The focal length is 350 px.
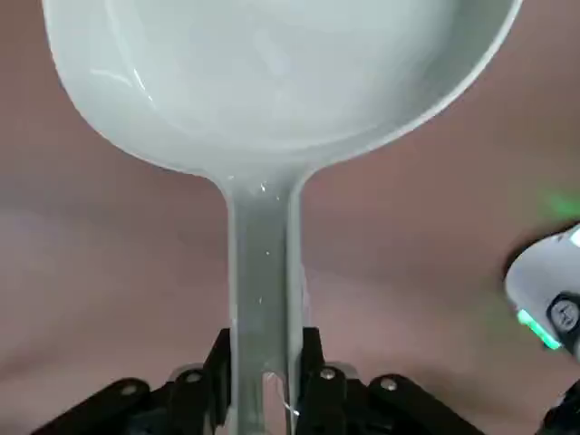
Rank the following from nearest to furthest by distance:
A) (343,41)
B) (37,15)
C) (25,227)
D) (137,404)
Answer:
(137,404) → (343,41) → (37,15) → (25,227)

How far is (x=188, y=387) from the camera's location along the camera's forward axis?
0.335 feet

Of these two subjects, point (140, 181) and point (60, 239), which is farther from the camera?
point (60, 239)

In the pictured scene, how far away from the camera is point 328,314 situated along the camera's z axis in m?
0.600

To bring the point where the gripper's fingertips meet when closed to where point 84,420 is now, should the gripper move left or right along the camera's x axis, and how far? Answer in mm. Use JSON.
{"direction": "left", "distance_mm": 44}

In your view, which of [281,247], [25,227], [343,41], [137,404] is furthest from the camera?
[25,227]

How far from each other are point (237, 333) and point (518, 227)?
0.521 metres

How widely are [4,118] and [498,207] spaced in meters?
0.691

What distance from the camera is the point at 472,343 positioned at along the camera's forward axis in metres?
0.620

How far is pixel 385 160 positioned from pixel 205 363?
1.353 feet

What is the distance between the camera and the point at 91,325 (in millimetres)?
626

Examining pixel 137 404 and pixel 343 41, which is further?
pixel 343 41

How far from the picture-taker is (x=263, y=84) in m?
0.205

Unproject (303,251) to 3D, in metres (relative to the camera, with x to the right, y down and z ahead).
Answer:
(0.018, 0.050, 0.545)

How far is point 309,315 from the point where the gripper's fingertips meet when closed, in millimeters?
463

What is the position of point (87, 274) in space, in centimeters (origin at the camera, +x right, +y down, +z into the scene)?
(-33.7, 9.1, 57.6)

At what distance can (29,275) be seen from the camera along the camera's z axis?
58.0cm

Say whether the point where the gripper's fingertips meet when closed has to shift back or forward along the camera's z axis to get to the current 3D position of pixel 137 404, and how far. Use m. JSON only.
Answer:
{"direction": "back", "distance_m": 0.057}

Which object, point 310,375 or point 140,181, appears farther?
point 140,181

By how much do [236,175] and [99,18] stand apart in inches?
4.82

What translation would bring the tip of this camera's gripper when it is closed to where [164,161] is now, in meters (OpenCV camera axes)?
(-0.050, -0.081, 0.006)

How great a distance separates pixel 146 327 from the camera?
625mm

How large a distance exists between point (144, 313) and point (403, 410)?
0.604 m

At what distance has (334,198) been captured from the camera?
0.503 metres

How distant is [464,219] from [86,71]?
498 millimetres

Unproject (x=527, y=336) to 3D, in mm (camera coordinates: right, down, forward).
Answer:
(415, 206, 609)

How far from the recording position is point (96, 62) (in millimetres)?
182
